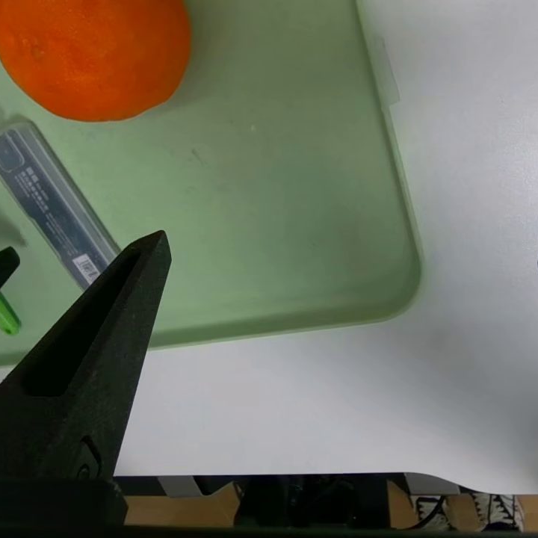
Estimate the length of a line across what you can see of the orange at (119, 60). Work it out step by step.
Real size ≈ 7.1 cm
Edges: (1, 60), (187, 60)
Apparent size = 187 - 1 = 186 px
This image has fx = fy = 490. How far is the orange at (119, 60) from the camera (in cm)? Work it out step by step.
Distance from the camera = focal length · real size / apparent size = 490 · 7.1 / 186 = 18.7 cm
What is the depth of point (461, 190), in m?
0.241
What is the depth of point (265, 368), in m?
0.332
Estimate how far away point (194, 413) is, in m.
0.374
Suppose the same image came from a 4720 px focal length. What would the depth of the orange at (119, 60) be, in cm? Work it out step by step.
Distance from the camera = focal length · real size / apparent size = 4720 · 7.1 / 186 = 180.2 cm
